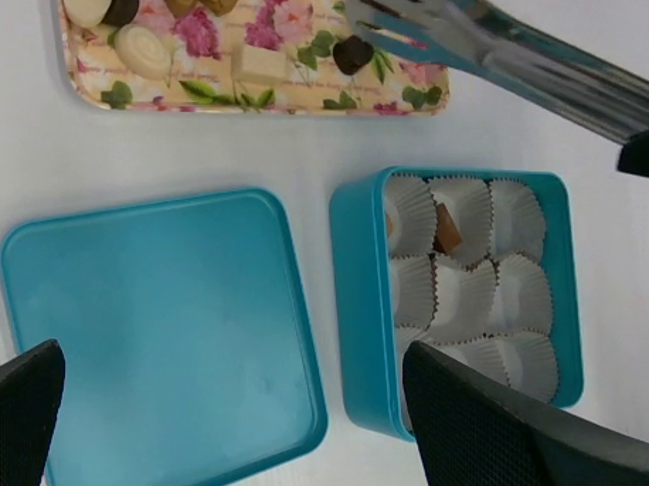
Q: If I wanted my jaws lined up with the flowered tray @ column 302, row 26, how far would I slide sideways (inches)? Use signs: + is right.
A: 1.9
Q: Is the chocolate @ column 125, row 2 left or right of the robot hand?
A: left
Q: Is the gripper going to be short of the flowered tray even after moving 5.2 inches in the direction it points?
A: yep
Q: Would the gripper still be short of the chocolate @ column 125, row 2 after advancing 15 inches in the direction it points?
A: nope
